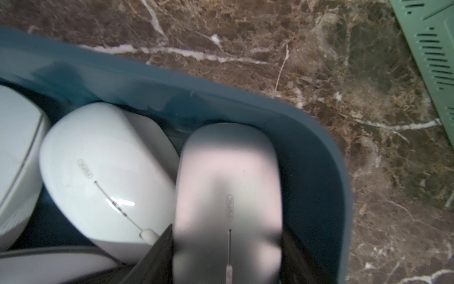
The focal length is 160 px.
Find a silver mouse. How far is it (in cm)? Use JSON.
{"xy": [227, 225], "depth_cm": 8.1}
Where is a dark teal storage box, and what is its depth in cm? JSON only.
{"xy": [78, 77], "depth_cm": 7.0}
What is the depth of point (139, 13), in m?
0.12
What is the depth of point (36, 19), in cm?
10.8
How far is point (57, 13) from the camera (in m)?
0.11
